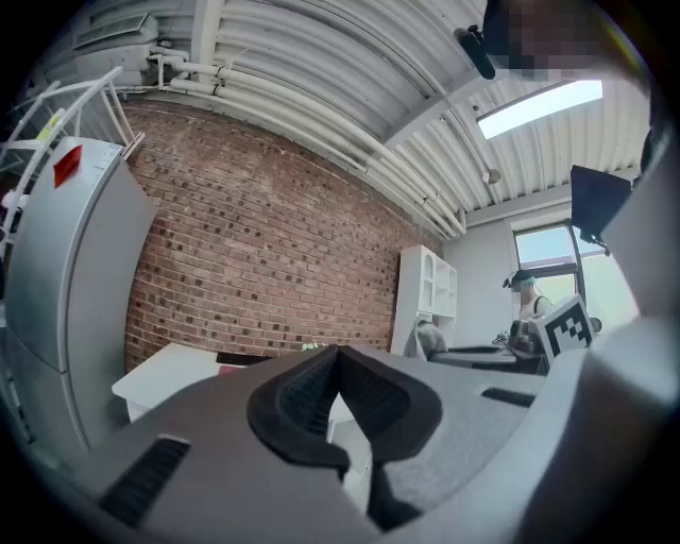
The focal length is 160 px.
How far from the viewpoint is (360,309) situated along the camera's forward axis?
55.93 inches

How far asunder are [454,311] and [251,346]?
7.796 ft

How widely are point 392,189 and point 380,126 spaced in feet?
2.252

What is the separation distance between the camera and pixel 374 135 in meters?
1.375

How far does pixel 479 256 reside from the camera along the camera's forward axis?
6.483ft

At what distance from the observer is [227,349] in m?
0.832

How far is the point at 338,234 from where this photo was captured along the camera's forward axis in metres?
1.379

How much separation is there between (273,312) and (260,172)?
1.054 meters

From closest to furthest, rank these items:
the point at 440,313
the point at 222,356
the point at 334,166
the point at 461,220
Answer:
the point at 222,356 < the point at 334,166 < the point at 440,313 < the point at 461,220

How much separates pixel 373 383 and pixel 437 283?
189.3 cm

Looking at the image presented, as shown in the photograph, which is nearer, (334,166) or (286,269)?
(286,269)

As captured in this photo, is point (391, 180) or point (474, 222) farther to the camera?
point (474, 222)

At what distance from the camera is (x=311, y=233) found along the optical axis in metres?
1.242

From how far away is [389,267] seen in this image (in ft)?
5.551

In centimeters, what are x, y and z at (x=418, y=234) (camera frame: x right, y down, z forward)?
(116.1, -50.2, 213.3)

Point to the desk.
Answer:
(171, 372)

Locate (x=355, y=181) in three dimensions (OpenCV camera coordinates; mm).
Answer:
(193, -943, 1581)

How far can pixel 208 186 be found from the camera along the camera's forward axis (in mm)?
848
